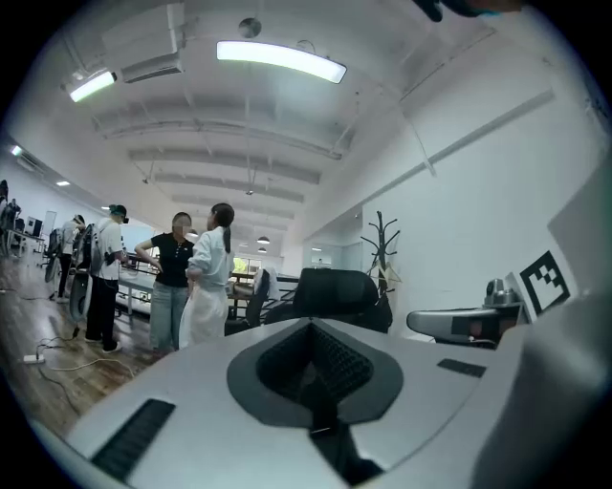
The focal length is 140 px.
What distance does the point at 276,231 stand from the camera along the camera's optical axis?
556.4 cm

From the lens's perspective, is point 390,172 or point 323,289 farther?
point 390,172

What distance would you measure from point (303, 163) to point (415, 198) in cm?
280.6

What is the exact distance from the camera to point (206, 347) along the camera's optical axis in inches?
2.33

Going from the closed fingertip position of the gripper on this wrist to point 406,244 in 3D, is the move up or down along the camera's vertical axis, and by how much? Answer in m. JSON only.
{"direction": "up", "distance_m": 0.072}

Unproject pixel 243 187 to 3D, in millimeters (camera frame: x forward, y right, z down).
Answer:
(4158, -2097, -1846)

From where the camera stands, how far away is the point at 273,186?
416.8 centimetres

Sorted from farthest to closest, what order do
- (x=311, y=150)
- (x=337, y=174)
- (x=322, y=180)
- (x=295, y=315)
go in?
(x=322, y=180), (x=337, y=174), (x=311, y=150), (x=295, y=315)

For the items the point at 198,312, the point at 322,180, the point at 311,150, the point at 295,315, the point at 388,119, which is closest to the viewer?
the point at 295,315

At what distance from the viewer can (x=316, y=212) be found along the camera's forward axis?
353.4 centimetres

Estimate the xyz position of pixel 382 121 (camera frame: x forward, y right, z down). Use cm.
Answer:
(148.9, 99.6, -170.0)

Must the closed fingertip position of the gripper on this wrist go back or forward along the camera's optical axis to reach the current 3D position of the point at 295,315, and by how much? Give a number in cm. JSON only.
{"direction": "forward", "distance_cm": 39.5}

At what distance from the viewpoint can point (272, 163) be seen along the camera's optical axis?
3225mm

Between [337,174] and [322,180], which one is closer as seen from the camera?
[337,174]

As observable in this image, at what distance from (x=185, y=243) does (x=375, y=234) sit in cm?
204.7

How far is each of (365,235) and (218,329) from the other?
5.967 ft

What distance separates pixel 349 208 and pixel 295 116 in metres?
1.762

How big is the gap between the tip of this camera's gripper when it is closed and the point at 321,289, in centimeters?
46.8

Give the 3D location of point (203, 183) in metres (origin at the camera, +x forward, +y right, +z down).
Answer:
(3.766, -3.365, -1.968)

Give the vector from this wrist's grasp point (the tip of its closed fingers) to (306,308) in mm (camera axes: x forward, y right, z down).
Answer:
(405, -21, 182)

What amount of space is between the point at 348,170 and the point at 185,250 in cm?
254.8

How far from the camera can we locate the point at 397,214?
4.420 feet

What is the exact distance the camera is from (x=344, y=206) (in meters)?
2.289

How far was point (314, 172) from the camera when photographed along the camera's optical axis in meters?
3.527

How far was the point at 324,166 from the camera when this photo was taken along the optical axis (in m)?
3.224

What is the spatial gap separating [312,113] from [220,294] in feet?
8.756

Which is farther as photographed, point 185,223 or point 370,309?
point 185,223
